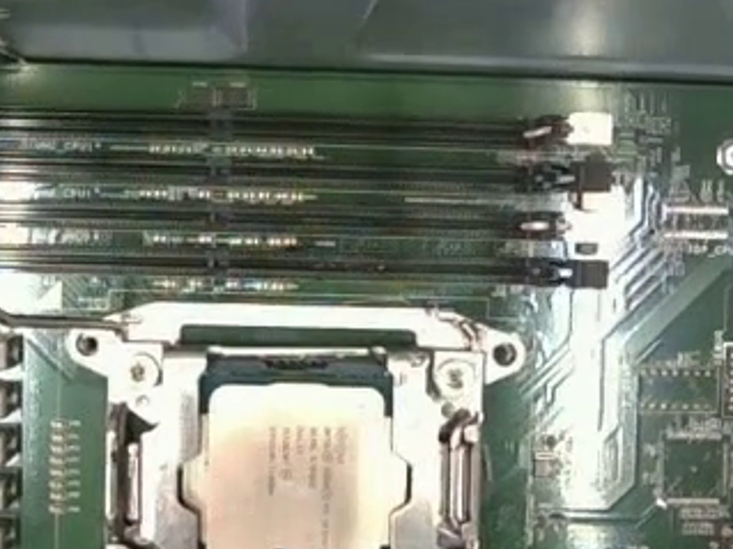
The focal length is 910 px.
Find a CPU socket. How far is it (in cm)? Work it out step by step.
Position in the image: (272, 428)
Opposite edges: (108, 470), (481, 477)
Span in pixels = sqrt((481 - 108)**2 + (477 - 470)**2) = 373 px
Physical span ~ 8.3 cm
Distance from the camera = focal length * physical span / span in pixels = 910 * 8.3 / 373 = 20.2 cm
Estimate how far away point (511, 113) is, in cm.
20.6
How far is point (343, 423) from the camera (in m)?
0.20
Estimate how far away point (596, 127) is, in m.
0.19
